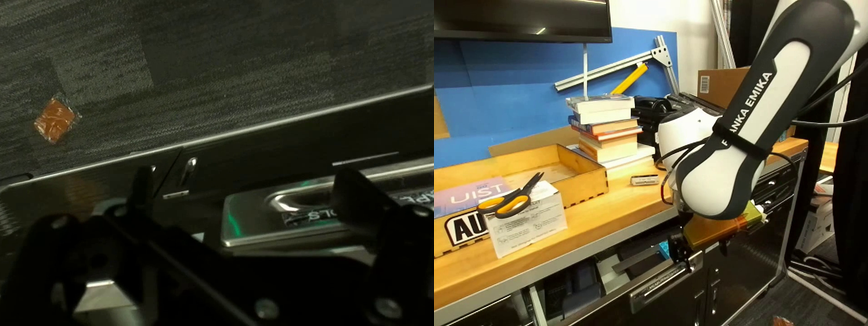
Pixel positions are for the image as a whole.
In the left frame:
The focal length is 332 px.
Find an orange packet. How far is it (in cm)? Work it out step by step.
Pixel: (55, 121)
Opposite edges: (42, 112), (67, 131)
Apparent span = √((67 − 42)² + (131 − 112)²) = 31 px
Real span ≈ 10.4 cm
Depth = focal length × real span / apparent span = 332 × 10.4 / 31 = 111.4 cm
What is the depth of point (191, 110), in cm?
104.4
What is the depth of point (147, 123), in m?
1.080
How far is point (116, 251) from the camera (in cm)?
11.1
